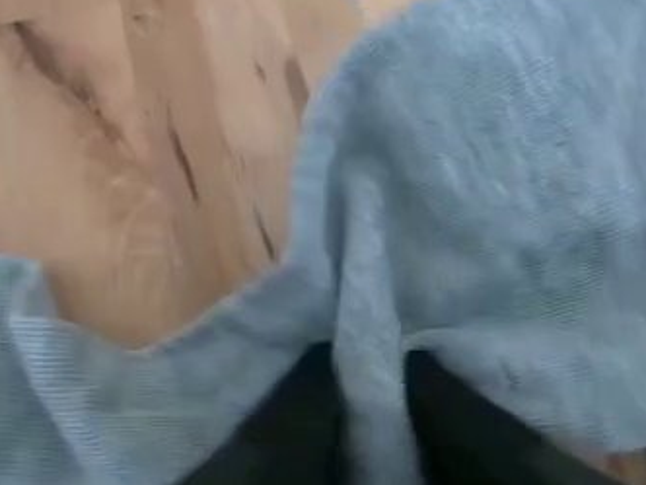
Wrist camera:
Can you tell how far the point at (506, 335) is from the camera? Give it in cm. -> I'd say 10.2 cm.
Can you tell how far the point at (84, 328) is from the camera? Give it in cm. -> I'd say 10.0 cm.
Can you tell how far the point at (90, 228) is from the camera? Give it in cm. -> I'd say 9.7 cm.
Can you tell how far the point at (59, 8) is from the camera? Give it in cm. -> I'd say 9.9 cm.
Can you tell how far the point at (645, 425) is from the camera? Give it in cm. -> I'd say 10.0 cm.
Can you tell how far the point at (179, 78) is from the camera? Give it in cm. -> I'd say 9.9 cm.
